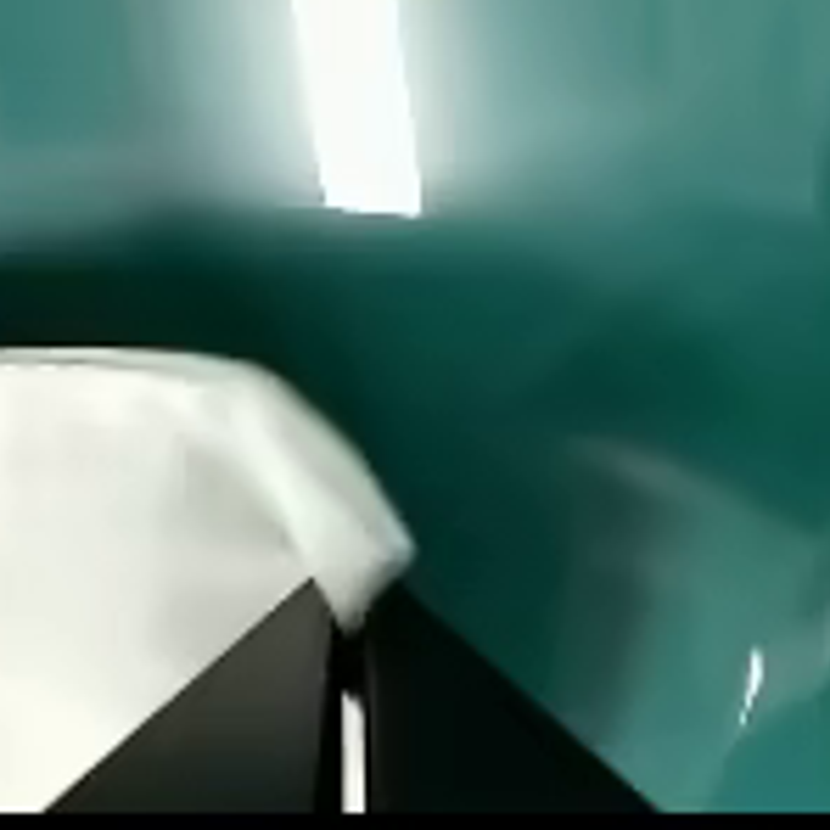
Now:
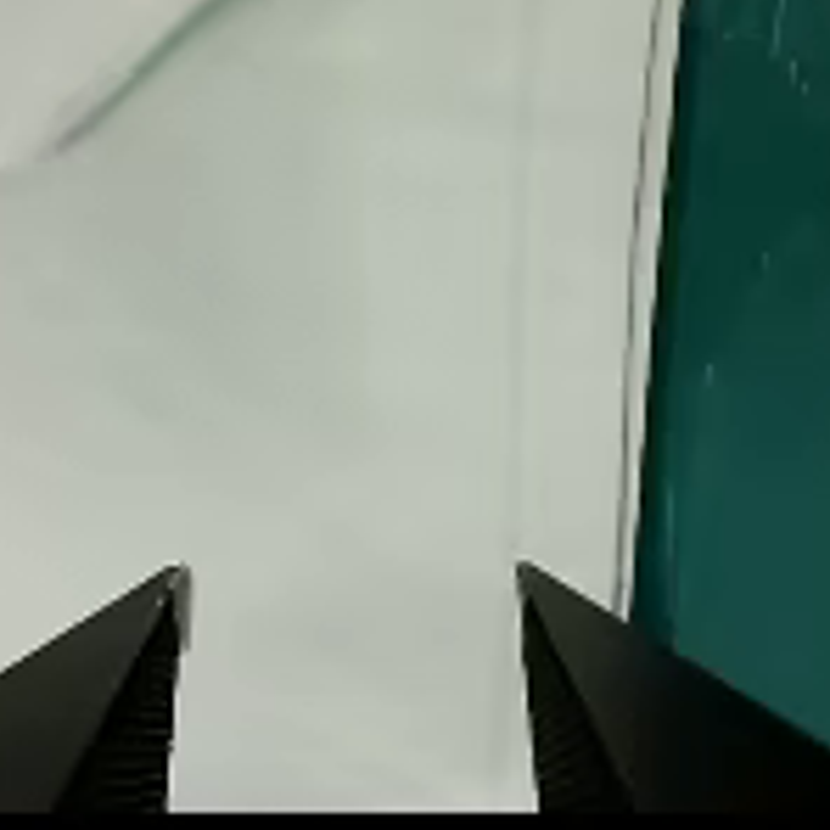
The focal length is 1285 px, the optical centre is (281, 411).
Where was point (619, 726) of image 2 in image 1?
on the gripper
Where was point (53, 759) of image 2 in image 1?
on the gripper
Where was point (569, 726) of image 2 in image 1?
on the gripper
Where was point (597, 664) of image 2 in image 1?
on the gripper
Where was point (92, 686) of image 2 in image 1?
on the gripper
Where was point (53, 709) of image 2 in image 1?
on the gripper
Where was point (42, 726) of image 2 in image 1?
on the gripper
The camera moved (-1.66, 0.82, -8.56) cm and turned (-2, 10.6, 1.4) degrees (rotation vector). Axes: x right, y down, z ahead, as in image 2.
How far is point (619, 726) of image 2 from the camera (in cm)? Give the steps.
Same point in image 1: it moves with the camera, so can't triangulate
Estimated depth ≈ 12.1 cm
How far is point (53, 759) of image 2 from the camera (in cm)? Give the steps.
Same point in image 1: it moves with the camera, so can't triangulate
Estimated depth ≈ 11.5 cm
